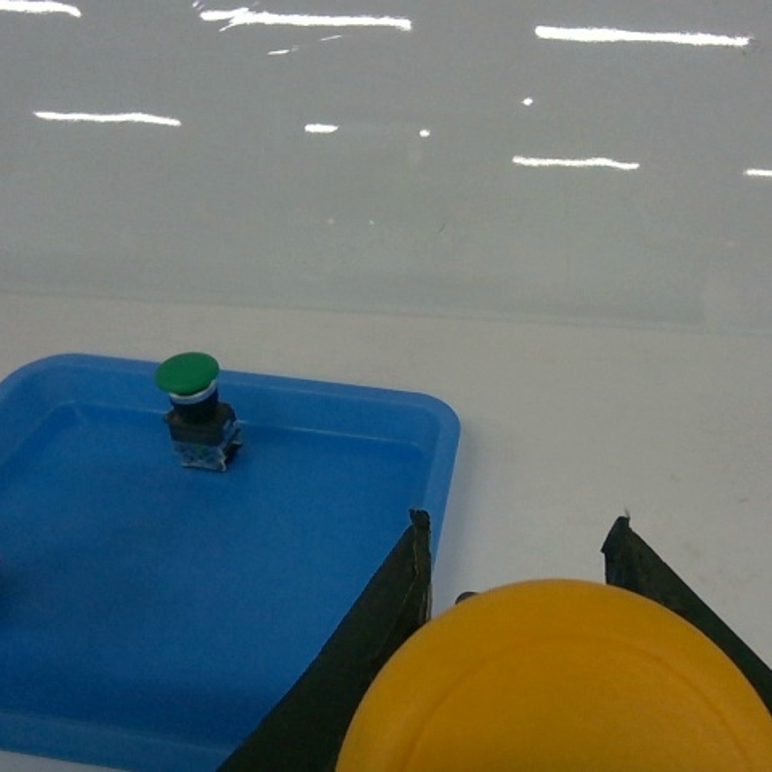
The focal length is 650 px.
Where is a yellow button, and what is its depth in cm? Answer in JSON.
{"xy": [568, 684], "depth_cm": 6.3}
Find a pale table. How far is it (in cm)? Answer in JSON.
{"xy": [705, 467], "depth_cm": 46.2}
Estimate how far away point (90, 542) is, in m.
0.39
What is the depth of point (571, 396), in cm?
51.5
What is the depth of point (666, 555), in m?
0.40
